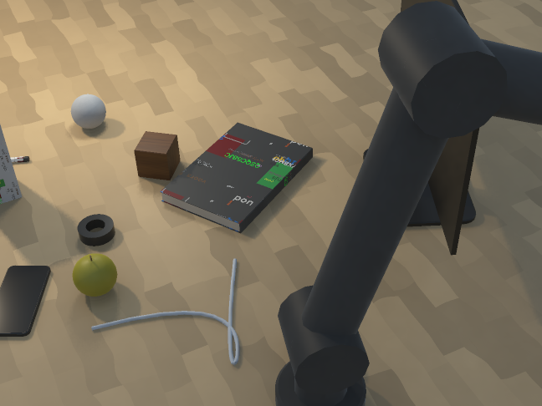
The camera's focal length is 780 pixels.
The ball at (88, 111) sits 151 cm from the camera.
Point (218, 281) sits 123 cm from the camera.
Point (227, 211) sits 132 cm from the camera.
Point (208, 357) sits 112 cm from the camera.
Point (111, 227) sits 130 cm from the camera.
